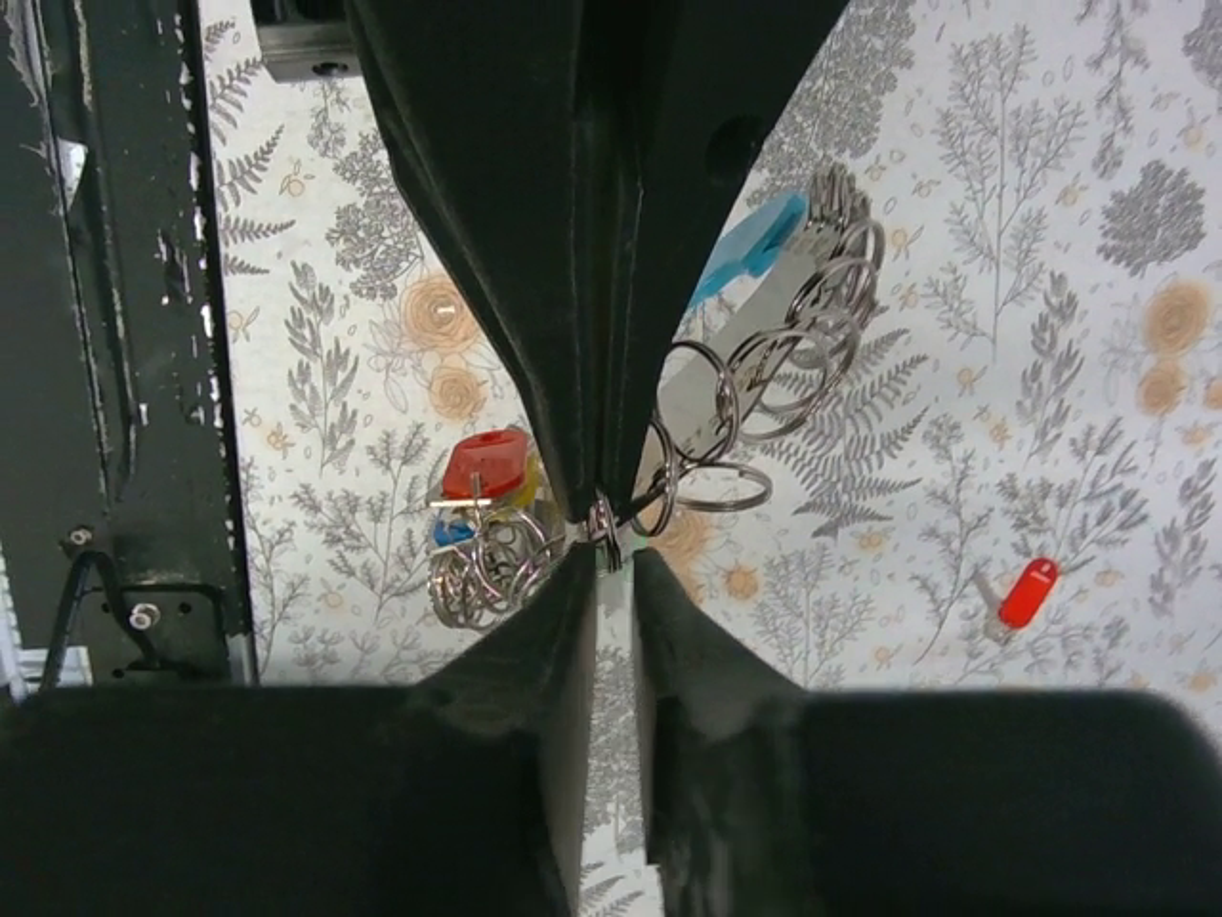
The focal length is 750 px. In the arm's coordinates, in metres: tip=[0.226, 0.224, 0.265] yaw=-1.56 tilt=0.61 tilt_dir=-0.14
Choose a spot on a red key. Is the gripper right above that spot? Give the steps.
Red key: at (1037, 581)
Where the gripper would land: (569, 373)
Offset right in the picture: about 0.288 m
Offset up in the picture: about -0.134 m
Picture right, in the arm's axes = (cos(yaw), sin(yaw)) = (cos(-1.56), sin(-1.56)) = (0.011, -1.000)
Picture up, in the arm's axes = (-sin(yaw), cos(yaw)) = (1.000, 0.011)
Move = offset right * picture right + offset up * picture up = 0.288 * (0.011, -1.000) + (-0.134) * (1.000, 0.011) = (-0.131, -0.289) m
Target = tip + move = (0.226, 0.224) + (-0.131, -0.289) = (0.095, -0.065) m
Distance to move = sqrt((-0.131)^2 + (-0.289)^2) = 0.317 m
Lined up (within 0.02 m)? 0.317 >= 0.02, so no
